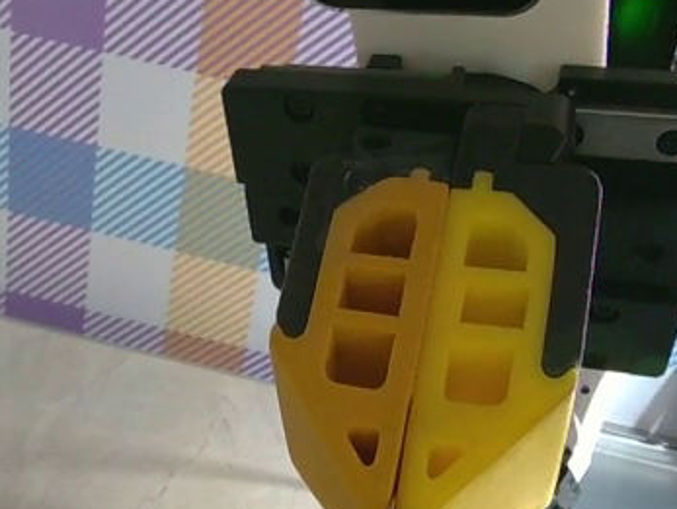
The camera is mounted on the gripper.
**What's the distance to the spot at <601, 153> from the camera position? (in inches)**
about 6.2 in

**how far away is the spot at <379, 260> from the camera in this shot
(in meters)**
about 0.130 m

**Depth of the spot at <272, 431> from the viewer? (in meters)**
about 0.651 m

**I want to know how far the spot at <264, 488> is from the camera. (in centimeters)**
about 57.9 cm

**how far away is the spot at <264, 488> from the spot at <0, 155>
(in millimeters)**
about 436 mm

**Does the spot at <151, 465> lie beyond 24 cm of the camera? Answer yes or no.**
yes

